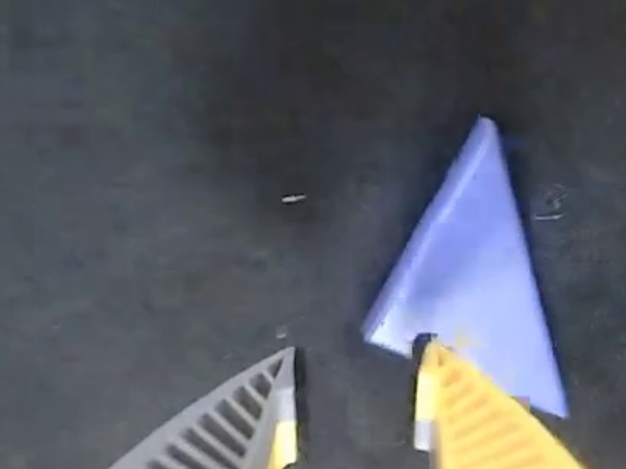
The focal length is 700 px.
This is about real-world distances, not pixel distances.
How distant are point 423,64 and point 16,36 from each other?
0.07 m

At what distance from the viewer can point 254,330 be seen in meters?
0.15

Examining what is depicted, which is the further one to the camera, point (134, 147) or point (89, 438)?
point (89, 438)

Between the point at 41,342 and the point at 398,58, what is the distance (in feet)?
0.31

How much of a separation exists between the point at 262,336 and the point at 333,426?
0.03 metres

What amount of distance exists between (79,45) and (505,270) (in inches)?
3.46

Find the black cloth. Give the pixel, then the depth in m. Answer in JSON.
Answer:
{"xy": [79, 118], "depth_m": 0.134}

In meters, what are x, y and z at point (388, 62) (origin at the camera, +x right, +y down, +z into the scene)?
(0.014, -0.031, 0.128)

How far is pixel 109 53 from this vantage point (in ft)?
0.43

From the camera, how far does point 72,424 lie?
158 millimetres

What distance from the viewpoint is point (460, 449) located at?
10.2 cm

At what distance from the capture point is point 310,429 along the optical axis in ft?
0.51

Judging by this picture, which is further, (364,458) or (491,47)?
(364,458)

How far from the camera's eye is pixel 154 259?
143mm

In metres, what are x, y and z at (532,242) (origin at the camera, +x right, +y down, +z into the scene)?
(0.044, 0.002, 0.139)

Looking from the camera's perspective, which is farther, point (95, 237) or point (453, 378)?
point (95, 237)

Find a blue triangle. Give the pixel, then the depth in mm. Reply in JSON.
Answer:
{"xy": [473, 265], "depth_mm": 131}

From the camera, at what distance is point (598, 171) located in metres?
0.13

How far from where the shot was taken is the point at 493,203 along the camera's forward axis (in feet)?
0.42
